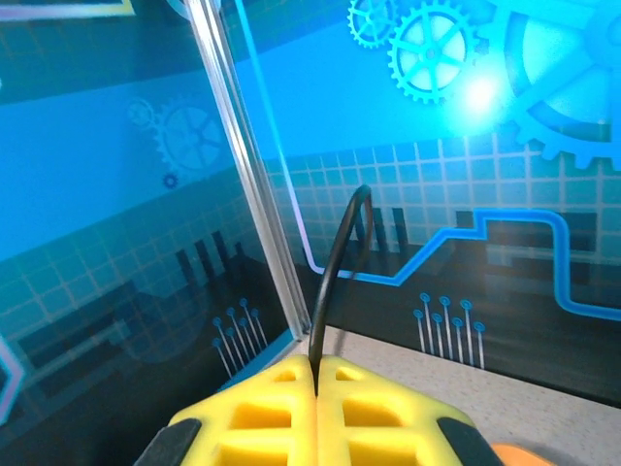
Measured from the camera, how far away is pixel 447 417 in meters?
0.064

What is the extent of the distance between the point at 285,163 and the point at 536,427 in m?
0.602

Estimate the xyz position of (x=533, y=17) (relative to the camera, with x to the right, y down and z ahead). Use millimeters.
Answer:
(247, -245, 420)

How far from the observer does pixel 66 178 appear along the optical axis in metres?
0.563

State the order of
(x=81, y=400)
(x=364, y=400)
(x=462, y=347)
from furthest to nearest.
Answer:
1. (x=462, y=347)
2. (x=81, y=400)
3. (x=364, y=400)

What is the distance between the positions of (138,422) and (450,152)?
0.687 meters

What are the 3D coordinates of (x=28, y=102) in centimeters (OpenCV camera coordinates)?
(-39.5, -18.7, 52.4)

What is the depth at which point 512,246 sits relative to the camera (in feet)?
1.772

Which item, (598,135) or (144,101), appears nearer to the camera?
(598,135)

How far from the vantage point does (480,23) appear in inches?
17.84

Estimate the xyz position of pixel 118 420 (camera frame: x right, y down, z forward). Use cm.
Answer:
(-32.8, 31.2, 63.8)

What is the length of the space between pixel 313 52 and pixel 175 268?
448 mm

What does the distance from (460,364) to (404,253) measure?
0.732 ft

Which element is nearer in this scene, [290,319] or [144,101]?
[144,101]

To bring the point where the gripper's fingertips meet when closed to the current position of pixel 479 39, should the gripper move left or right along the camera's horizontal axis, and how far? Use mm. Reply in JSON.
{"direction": "right", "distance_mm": 204}

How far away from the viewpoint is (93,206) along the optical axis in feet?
1.945

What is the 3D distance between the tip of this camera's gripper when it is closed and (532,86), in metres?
0.489

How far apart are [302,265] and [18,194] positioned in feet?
1.733

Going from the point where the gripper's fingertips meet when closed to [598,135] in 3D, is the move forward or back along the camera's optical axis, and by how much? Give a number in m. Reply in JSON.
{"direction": "forward", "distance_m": 0.334}

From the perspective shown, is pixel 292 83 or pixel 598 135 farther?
pixel 292 83

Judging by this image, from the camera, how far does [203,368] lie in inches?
29.89

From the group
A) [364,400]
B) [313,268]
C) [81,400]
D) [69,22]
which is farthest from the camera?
[313,268]

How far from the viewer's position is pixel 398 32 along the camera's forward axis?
1.699 feet

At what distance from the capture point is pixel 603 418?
52.0cm

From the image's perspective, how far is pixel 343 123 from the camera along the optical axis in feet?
2.095

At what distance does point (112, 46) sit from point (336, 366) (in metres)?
0.694

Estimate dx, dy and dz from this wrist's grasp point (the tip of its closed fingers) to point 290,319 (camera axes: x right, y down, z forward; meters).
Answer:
(-0.053, 0.166, 0.825)
